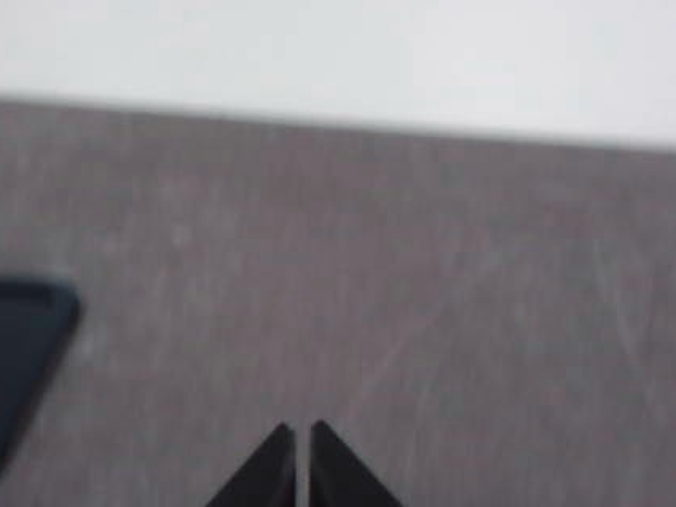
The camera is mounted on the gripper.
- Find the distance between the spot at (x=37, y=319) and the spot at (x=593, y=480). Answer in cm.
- 27.3cm
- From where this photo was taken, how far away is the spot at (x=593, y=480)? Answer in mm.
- 308mm
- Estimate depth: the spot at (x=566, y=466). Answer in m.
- 0.313m
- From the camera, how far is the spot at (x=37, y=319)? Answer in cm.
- 35.9cm
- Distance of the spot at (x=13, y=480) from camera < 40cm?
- Yep
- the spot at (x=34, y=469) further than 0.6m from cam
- Nope
